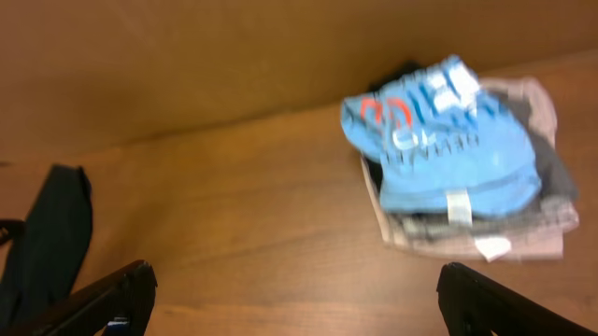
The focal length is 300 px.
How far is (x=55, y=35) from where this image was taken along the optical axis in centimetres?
44.6

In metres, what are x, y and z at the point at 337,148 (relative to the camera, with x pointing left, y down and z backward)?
(-0.080, -0.035, -0.586)

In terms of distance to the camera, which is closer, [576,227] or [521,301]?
[521,301]

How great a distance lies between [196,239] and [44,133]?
1.515 ft

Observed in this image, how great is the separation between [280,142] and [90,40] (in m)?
0.360

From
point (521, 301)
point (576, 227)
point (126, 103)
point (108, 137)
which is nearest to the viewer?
point (521, 301)

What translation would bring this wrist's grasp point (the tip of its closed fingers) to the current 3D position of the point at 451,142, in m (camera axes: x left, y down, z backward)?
(-0.200, -0.066, -0.292)

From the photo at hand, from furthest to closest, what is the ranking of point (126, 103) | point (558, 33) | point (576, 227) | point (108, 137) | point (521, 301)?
point (108, 137) > point (126, 103) > point (558, 33) > point (576, 227) > point (521, 301)

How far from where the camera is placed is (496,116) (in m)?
0.378

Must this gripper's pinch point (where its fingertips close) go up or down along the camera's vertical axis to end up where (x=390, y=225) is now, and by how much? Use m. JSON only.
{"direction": "down", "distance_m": 0.059}

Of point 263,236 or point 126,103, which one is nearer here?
point 263,236

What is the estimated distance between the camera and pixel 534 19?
472 mm

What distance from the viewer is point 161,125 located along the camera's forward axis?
0.692 m

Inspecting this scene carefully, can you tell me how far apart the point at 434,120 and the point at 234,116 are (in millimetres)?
425

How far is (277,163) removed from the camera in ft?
2.007

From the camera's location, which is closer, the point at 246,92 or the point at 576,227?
the point at 576,227

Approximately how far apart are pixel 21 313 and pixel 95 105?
46.9 centimetres

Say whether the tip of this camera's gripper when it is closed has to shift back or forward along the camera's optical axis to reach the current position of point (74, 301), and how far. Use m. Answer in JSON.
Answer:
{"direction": "back", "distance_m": 0.030}

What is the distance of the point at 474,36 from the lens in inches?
19.63

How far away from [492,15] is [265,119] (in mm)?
440

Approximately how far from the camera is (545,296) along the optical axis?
0.411 meters

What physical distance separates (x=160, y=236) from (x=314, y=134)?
0.381m

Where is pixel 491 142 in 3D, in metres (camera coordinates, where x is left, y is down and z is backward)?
(-0.241, -0.030, -0.371)

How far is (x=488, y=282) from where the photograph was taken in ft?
0.248

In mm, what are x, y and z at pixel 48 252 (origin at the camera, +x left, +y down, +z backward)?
(567, 196, -686)

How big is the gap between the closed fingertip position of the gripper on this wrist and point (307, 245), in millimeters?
450

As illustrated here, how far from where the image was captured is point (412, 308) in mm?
451
